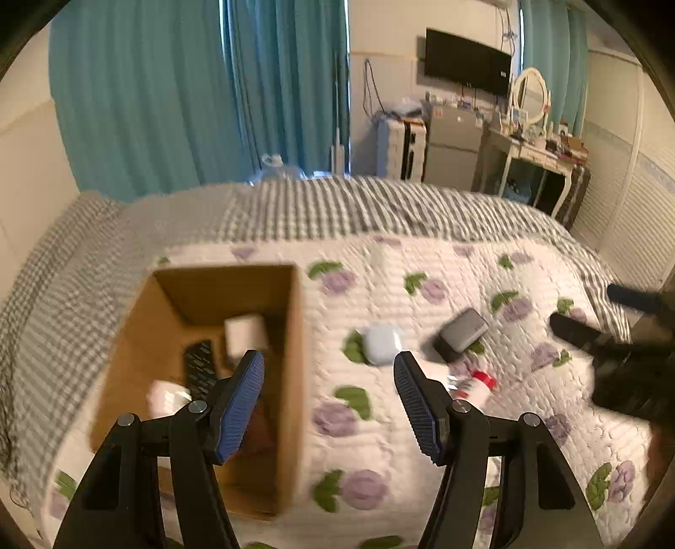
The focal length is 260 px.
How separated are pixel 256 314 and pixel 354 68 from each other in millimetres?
2012

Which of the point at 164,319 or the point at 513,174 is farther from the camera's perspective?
the point at 513,174

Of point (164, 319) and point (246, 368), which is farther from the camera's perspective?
point (164, 319)

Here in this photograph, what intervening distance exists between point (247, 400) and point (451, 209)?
52.2cm

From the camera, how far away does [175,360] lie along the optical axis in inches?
11.26

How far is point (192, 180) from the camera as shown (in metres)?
1.289

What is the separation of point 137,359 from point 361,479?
0.860ft

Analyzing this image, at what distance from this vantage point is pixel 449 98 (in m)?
1.308

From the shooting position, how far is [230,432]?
7.1cm

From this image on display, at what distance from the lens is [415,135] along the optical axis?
1390mm

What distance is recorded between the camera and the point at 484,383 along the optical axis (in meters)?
0.241

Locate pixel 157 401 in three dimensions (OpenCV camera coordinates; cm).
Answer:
(-18.2, 12.0, 21.5)

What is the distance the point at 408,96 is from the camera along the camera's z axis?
4.899 ft

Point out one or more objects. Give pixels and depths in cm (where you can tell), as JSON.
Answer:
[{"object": "cardboard box", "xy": [295, 380]}, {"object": "black remote", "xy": [201, 368], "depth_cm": 27.1}, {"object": "floral quilt", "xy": [422, 262], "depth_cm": 37.3}, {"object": "white block", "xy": [245, 334], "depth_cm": 28.7}]

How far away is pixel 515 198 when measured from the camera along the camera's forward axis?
1529 millimetres

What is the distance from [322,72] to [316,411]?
7.110ft

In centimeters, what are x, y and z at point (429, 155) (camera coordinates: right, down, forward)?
(69.3, -90.8, 149.4)

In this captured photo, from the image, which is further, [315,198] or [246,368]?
[315,198]
